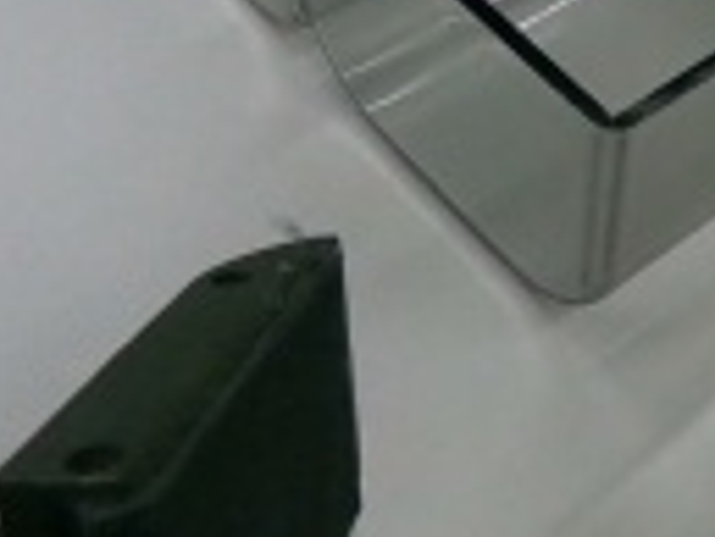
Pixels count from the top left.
**how about pixel (573, 185), is it farther than 30 cm from the camera
Format: JSON**
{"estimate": false}

**What depth would a depth sensor at the camera report for pixel (435, 41) in centimeters? Format: JSON**
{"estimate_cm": 13}

**What is the distance between the camera and pixel (662, 196) in centimeters? Format: JSON**
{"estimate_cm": 13}

**Which is nearest the camera out of pixel (612, 63) and pixel (207, 440)? Format: JSON**
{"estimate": "pixel (207, 440)"}

**How far away does pixel (401, 152) sit from the point where this was shot in centimeters? Format: JSON**
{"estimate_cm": 17}

